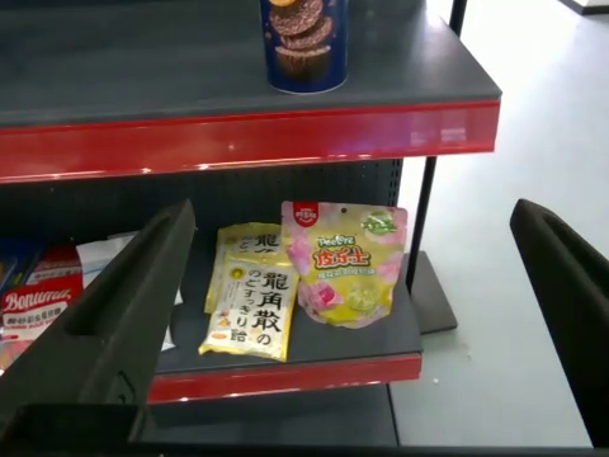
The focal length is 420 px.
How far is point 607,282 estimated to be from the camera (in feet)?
0.299

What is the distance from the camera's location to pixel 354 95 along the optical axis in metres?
0.319

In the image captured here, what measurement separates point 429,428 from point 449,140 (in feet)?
3.138

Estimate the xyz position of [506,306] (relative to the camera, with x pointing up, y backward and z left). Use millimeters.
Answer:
(-247, -1294, -640)

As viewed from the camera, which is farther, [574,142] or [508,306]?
[574,142]

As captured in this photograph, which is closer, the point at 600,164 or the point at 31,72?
the point at 31,72

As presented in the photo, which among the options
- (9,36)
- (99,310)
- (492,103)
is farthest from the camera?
(9,36)

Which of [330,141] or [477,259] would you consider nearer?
[330,141]

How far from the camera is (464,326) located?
1250 millimetres

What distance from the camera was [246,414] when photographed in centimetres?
95.3

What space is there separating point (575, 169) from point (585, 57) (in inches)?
42.05

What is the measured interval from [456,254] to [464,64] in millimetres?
1182

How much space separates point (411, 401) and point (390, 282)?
63.6 cm

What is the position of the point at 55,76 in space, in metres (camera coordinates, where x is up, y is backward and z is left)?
(0.134, -0.376, 0.219)

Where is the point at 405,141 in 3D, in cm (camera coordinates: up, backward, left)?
(6.8, -32.5, -8.0)

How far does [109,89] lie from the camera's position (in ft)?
1.154

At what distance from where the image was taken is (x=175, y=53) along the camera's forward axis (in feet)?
1.330

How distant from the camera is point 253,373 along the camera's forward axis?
63.5 centimetres

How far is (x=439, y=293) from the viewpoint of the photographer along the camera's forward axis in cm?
130.5

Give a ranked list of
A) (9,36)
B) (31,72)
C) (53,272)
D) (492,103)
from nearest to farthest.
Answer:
(492,103)
(31,72)
(9,36)
(53,272)

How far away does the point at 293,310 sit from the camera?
69.0cm

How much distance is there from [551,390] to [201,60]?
1215mm

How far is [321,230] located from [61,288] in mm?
446
